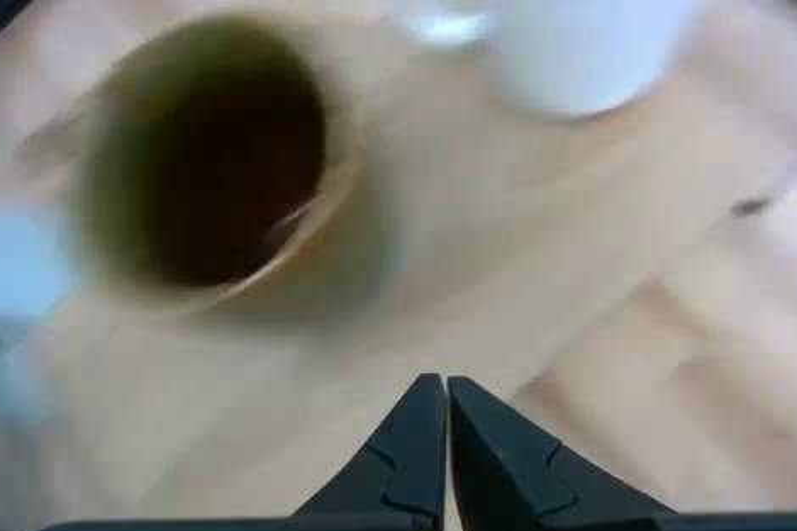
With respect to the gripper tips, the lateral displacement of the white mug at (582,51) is 2 in to the right.
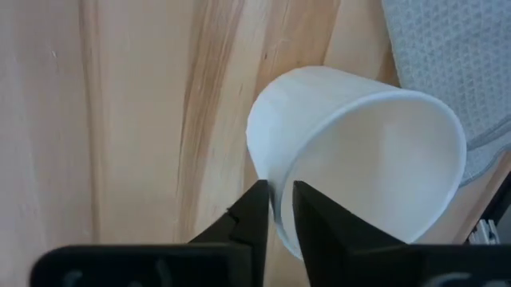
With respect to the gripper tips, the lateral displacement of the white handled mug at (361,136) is 2 in to the right.
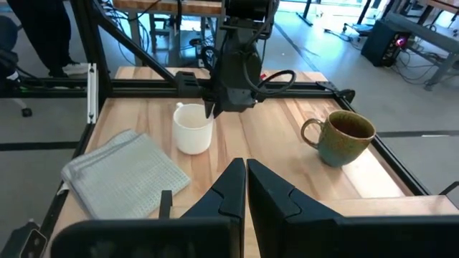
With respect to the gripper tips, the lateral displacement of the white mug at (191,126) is 4 in to the left.
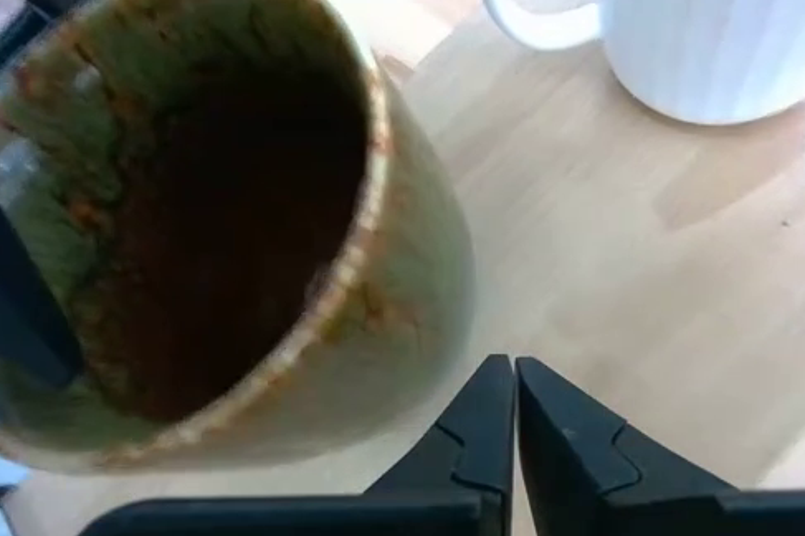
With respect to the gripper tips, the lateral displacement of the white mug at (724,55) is 2 in to the right.
